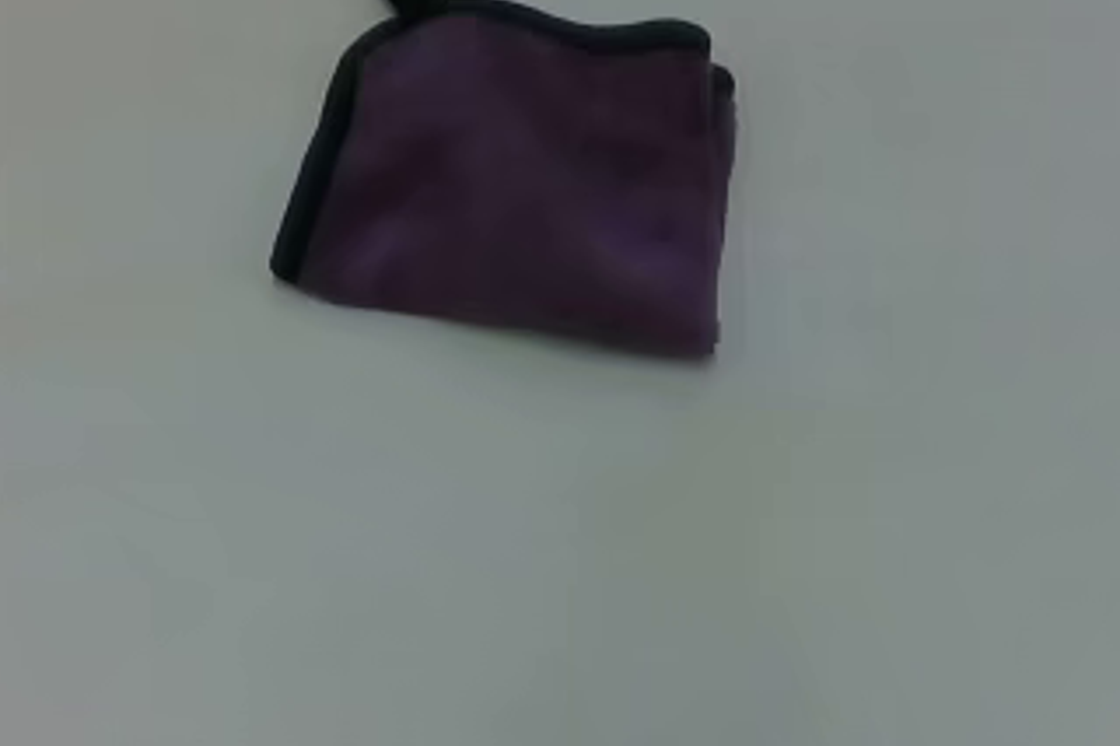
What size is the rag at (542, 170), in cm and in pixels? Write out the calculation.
True size ≈ 11.9 cm
Opposite edges: (319, 116), (727, 216)
Apparent size = √((727 - 319)² + (216 - 116)²) = 420 px
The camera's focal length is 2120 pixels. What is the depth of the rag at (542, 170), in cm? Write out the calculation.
Depth = focal length × true size / apparent size = 2120 × 11.9 / 420 = 60.1 cm
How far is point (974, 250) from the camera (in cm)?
61.3
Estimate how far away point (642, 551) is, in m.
0.556
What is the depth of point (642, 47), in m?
0.622
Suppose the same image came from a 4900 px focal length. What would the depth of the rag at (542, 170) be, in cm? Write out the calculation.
Depth = focal length × true size / apparent size = 4900 × 11.9 / 420 = 138.8 cm
